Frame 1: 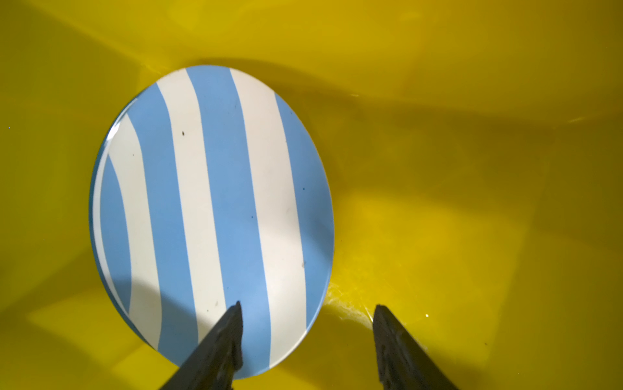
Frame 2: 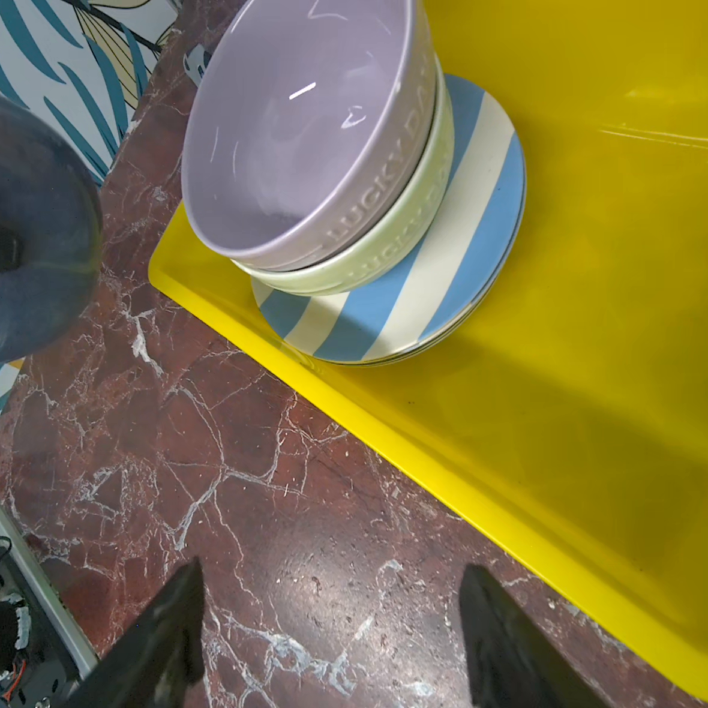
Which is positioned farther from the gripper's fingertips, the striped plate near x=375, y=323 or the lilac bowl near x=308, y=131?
The lilac bowl

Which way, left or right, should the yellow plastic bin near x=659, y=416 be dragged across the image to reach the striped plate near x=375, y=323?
Left

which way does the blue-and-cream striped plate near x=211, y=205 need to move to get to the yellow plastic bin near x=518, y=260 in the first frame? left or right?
Right

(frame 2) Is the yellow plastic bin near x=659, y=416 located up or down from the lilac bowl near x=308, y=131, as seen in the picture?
Down

